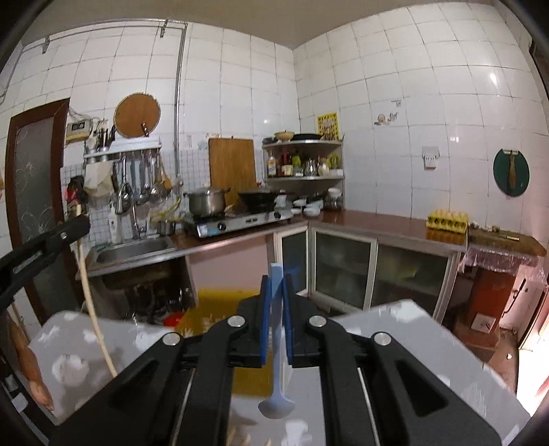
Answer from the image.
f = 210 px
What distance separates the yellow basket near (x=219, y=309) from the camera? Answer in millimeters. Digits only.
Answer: 300
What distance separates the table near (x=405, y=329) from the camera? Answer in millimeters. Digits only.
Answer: 365
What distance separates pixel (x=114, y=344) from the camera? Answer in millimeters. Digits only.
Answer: 318
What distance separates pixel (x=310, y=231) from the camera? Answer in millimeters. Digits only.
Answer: 1548
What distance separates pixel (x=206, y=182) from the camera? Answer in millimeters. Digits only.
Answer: 1602
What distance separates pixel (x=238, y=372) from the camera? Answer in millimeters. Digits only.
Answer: 240
